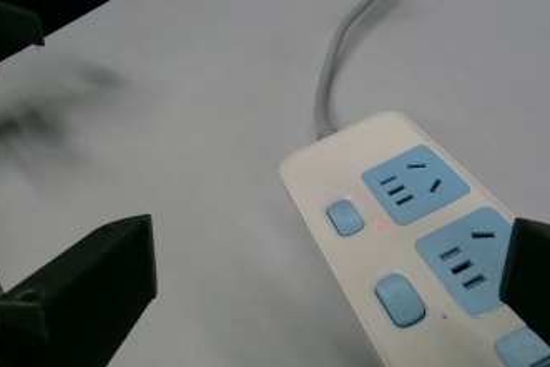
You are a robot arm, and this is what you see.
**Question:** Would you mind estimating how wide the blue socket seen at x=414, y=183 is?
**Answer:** about 3.3cm

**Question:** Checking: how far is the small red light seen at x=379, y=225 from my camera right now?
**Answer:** about 14.4cm

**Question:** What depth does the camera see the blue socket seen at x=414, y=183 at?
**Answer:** about 15.2cm

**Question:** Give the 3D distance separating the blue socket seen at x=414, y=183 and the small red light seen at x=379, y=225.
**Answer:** about 2.5cm

